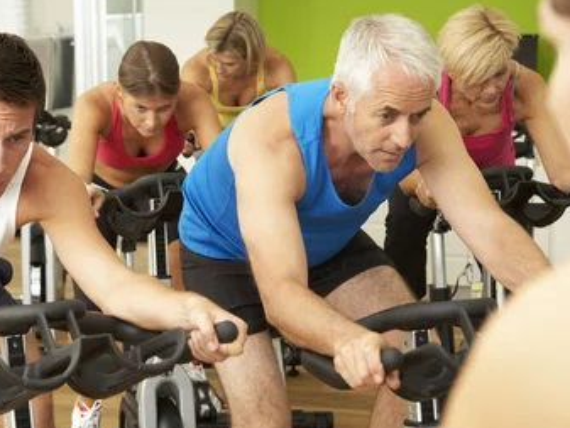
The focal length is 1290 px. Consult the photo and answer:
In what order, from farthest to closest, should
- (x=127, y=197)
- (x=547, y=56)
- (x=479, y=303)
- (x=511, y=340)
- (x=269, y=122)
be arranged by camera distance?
(x=547, y=56)
(x=127, y=197)
(x=269, y=122)
(x=479, y=303)
(x=511, y=340)

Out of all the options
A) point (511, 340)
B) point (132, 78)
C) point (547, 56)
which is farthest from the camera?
point (547, 56)

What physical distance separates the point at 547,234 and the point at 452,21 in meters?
2.53

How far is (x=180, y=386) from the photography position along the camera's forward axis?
2.76 meters

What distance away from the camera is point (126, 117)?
4.17 m

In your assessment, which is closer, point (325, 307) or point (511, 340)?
point (511, 340)

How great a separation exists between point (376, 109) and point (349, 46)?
0.52ft

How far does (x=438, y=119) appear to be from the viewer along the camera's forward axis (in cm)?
281

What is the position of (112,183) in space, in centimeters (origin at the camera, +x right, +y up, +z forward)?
(-59, 10, 437)

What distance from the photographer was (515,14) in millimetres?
7028

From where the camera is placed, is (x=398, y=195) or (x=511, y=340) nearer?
(x=511, y=340)

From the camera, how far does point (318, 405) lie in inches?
183

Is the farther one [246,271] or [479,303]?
[246,271]

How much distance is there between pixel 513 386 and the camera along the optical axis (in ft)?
2.20

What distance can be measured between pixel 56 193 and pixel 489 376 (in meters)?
1.95

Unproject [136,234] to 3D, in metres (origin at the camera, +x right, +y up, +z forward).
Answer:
(-0.38, -0.05, 3.30)

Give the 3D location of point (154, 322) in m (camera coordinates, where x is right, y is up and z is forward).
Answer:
(-0.24, -0.20, 2.33)

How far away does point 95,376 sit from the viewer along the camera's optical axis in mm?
1904

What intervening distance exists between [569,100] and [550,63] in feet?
20.3

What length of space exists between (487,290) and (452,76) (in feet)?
2.26

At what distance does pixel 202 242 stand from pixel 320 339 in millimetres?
834

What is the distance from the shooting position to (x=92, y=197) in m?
3.26

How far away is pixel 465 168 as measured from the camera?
9.13ft
